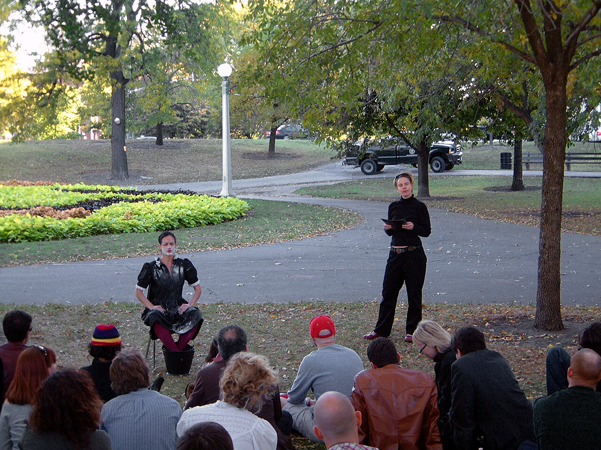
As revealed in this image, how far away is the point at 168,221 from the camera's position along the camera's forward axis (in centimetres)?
1584

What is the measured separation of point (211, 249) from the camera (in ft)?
43.8

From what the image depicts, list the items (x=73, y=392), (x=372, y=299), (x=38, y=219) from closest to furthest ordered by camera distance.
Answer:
(x=73, y=392)
(x=372, y=299)
(x=38, y=219)

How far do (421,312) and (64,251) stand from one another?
8.29 m

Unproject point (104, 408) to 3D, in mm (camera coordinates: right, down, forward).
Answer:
(-1124, 1056, 3561)

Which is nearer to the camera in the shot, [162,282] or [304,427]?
[304,427]

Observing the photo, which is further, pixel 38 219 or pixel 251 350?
pixel 38 219

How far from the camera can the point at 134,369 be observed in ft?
11.7

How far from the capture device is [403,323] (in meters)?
7.95

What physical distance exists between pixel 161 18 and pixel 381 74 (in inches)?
833

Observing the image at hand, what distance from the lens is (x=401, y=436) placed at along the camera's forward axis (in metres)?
3.73

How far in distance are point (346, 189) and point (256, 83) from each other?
2119 cm

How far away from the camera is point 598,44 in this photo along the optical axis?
813 centimetres

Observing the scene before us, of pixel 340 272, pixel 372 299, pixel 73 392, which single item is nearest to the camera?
pixel 73 392

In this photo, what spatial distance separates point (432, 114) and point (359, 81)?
10.2 m

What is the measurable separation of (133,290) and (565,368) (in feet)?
23.1

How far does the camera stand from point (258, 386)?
3.39 m

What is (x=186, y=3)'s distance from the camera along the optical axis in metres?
28.4

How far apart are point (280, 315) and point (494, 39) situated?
4357 millimetres

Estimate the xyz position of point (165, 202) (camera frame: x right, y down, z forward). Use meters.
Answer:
(-3.97, -0.65, 18.19)

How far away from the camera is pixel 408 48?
25.3ft

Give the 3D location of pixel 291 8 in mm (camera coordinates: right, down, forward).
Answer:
(-116, -2905, 8328)

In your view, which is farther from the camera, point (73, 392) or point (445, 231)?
point (445, 231)
